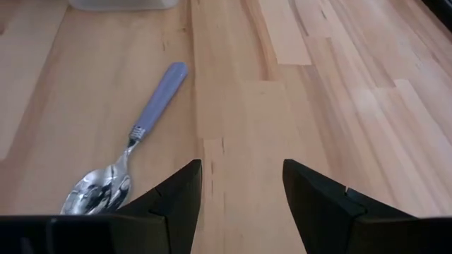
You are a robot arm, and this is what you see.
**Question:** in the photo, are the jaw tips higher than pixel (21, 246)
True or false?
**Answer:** True.

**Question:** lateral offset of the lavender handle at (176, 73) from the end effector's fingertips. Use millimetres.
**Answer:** Left: 57 mm.

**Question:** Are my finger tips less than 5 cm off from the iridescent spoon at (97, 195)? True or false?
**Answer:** False.

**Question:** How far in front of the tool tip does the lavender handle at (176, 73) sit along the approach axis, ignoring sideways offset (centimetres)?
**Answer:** 12.8 cm.

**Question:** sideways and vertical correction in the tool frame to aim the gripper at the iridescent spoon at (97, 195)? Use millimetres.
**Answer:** Left: 96 mm, down: 40 mm.

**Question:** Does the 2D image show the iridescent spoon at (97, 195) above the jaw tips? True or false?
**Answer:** False.

